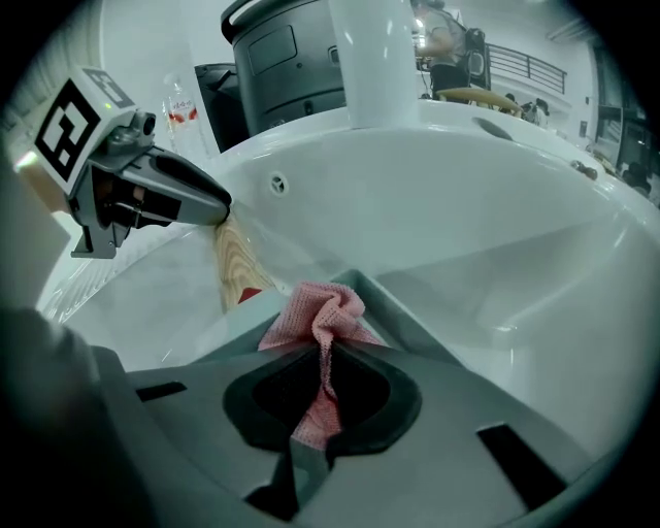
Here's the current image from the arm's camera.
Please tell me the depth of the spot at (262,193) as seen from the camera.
6.3 inches

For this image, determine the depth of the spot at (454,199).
3.0 inches

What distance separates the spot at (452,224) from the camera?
3.3 inches

